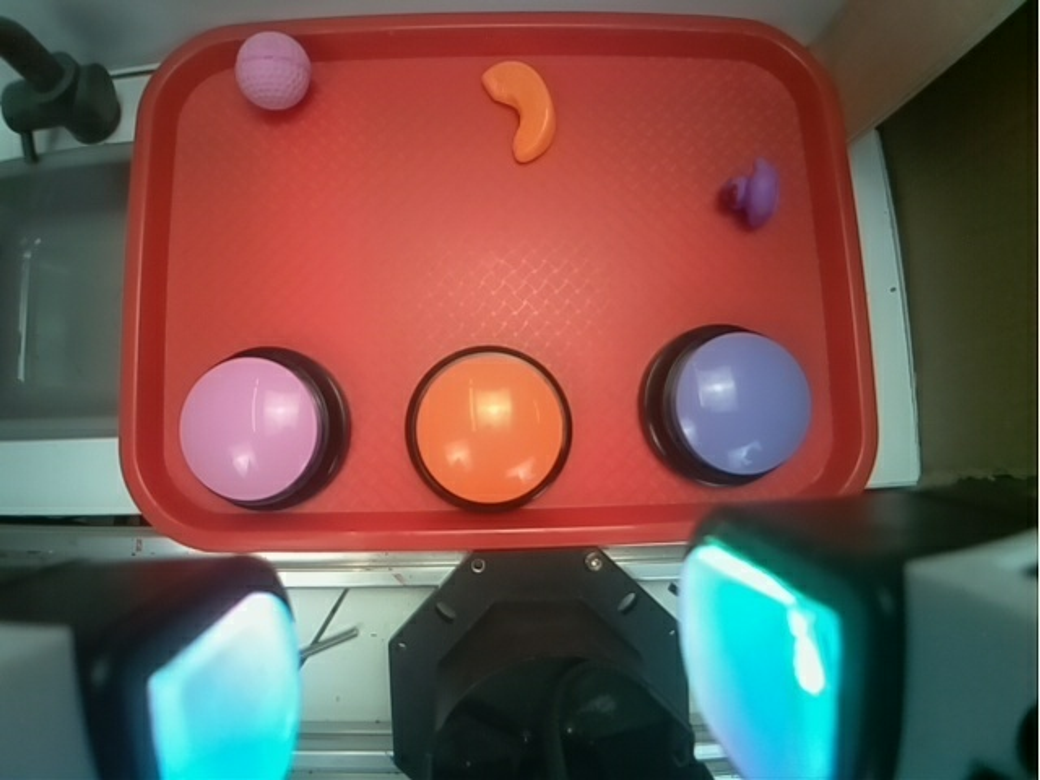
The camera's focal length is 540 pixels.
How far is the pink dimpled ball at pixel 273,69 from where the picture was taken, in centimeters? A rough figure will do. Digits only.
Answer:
29
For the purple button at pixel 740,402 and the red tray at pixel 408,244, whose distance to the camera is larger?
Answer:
red tray
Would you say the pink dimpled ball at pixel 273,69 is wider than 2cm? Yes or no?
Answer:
Yes.
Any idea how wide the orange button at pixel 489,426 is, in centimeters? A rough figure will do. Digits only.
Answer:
8
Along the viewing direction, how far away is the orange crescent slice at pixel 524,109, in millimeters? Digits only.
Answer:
305
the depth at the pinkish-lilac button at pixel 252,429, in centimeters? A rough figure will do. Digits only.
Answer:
26
